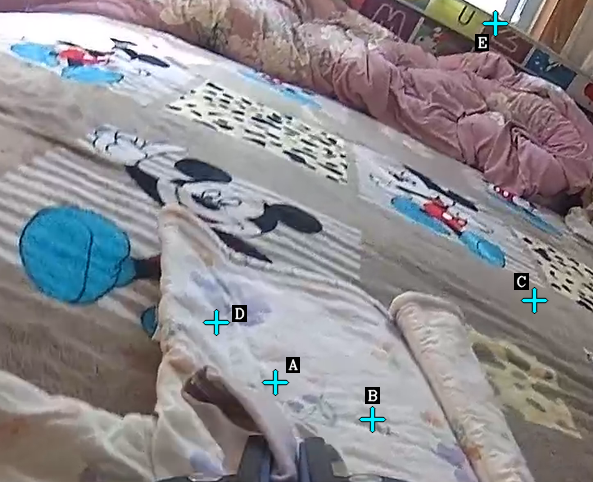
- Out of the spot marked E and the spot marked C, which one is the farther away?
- The spot marked E.
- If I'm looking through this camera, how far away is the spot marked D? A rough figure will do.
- 35 cm.
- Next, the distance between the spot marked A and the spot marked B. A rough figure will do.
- 6 cm.
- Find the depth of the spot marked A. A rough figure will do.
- 33 cm.
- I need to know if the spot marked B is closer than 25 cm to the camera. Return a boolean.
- False
